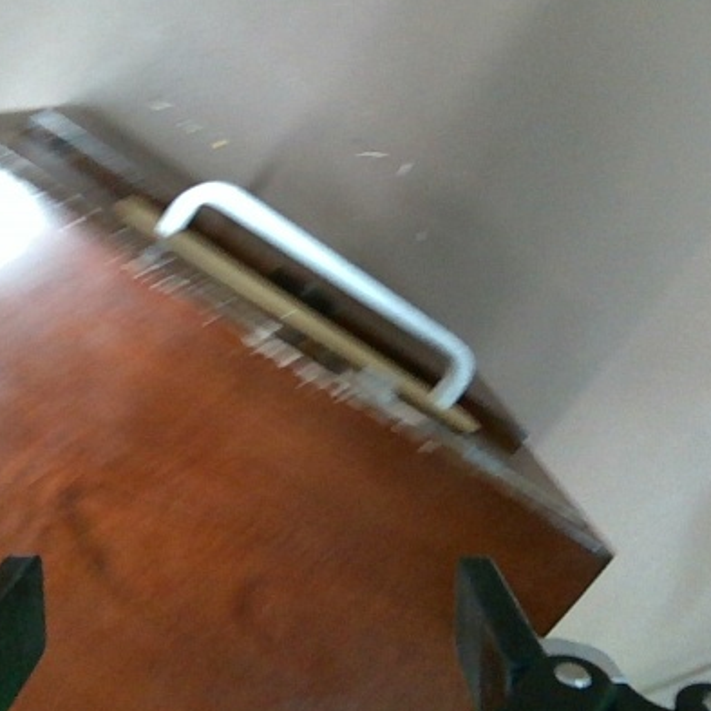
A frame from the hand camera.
The range from the camera to the white handle is 12.3in.
Seen from the hand camera, aiming at the white handle calls for a shift up.
Seen from the wrist camera, the white handle is offset from the fingertips by 0.7in left.
